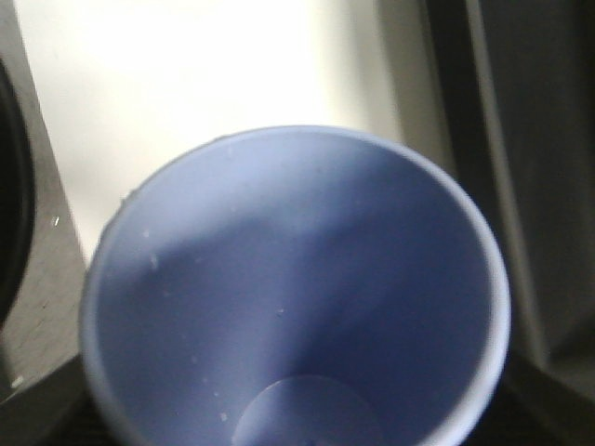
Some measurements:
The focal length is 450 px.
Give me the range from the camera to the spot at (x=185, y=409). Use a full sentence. The estimated depth of the spot at (x=185, y=409) from the camera is 0.08 metres.
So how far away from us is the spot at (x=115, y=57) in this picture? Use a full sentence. The camera sees the spot at (x=115, y=57) at a depth of 0.35 metres.
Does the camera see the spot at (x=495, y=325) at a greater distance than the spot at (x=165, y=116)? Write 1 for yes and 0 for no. 0
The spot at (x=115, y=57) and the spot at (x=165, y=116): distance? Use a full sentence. The estimated distance from the spot at (x=165, y=116) to the spot at (x=115, y=57) is 0.06 metres.
